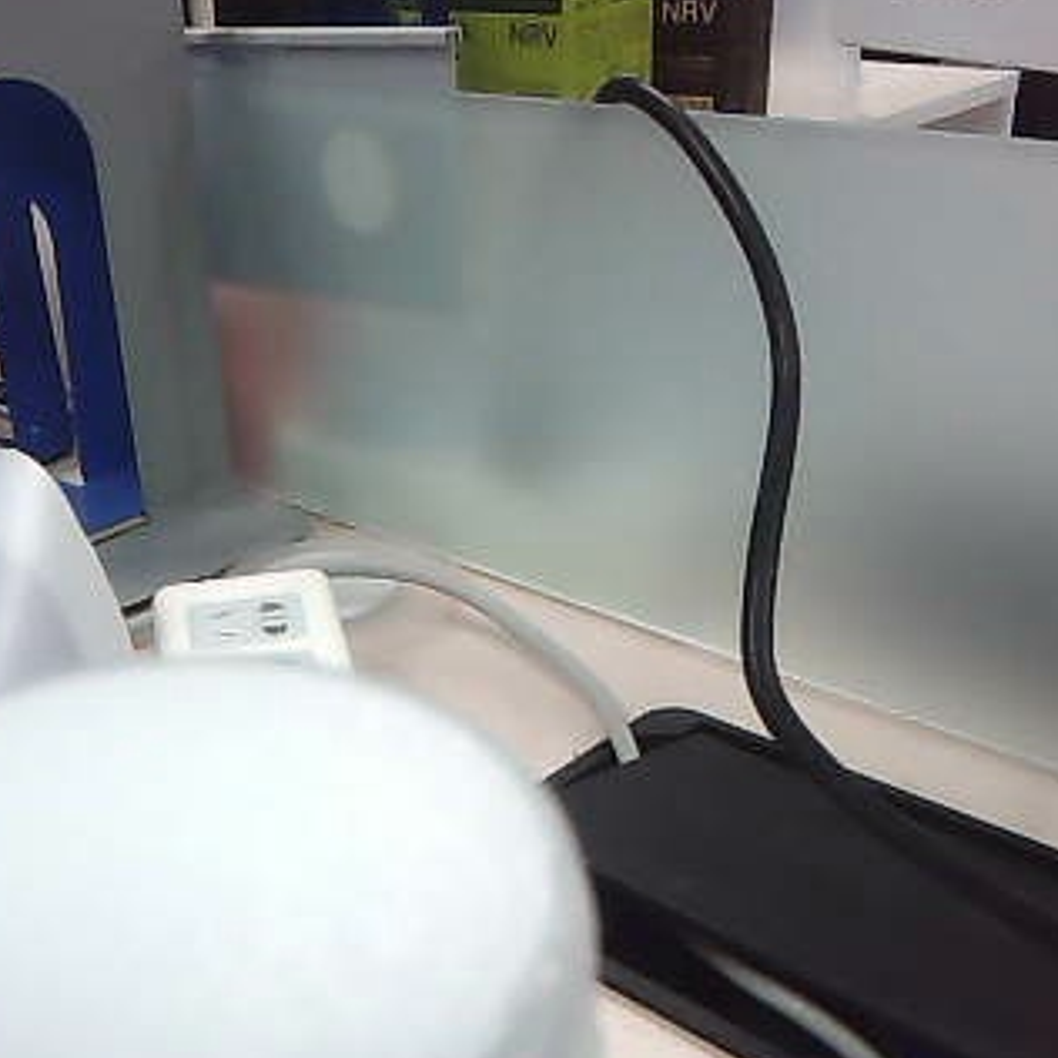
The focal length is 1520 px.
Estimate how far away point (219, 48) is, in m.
0.536
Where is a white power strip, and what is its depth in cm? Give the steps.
Position in the image: (282, 617)
Opposite edges: (155, 619), (339, 619)
Size in pixels = 339 − 155 = 184 px
True size ≈ 5.4 cm
Distance = focal length × true size / size in pixels = 1520 × 5.4 / 184 = 44.6 cm
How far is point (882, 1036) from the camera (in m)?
0.325
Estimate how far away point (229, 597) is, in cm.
46.3
